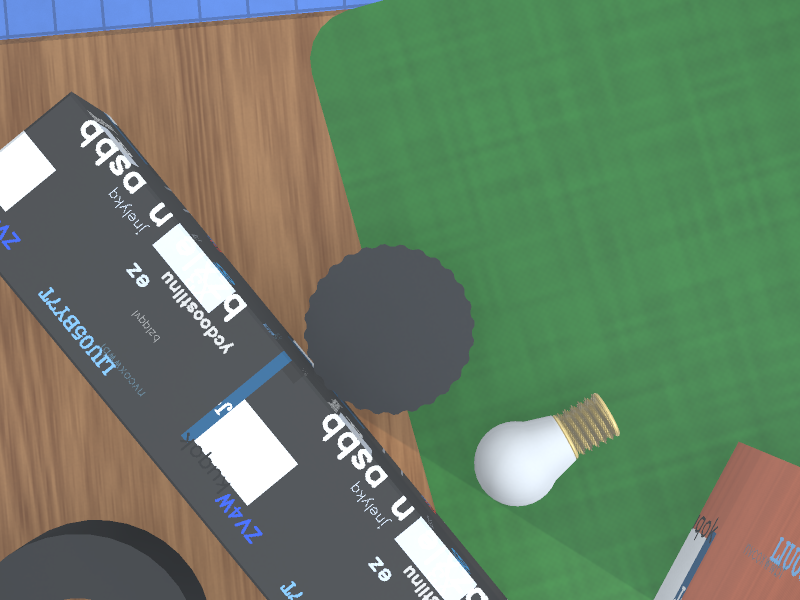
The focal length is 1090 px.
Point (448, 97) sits 315 millimetres from the camera.
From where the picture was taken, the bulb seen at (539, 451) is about 294 millimetres away.
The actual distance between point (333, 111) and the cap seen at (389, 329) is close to 67 millimetres.
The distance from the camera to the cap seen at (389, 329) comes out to 296 millimetres.
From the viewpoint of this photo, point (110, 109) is 316 millimetres away.
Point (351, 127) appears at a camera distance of 315 millimetres.
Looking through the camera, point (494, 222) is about 315 millimetres away.
